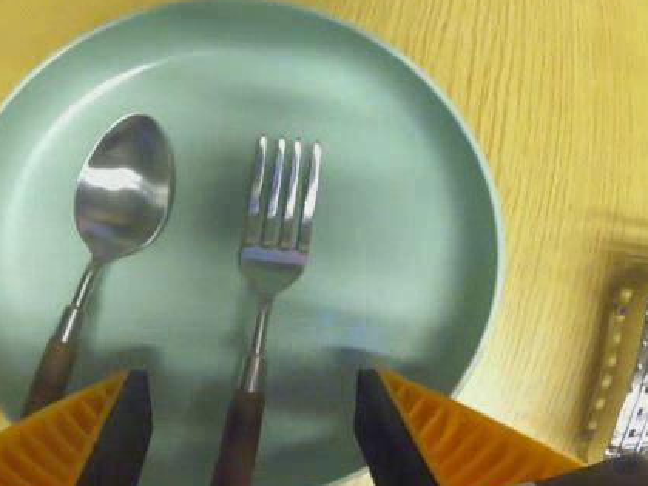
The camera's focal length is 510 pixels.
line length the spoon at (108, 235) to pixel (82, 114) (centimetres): 6
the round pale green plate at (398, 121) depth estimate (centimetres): 19
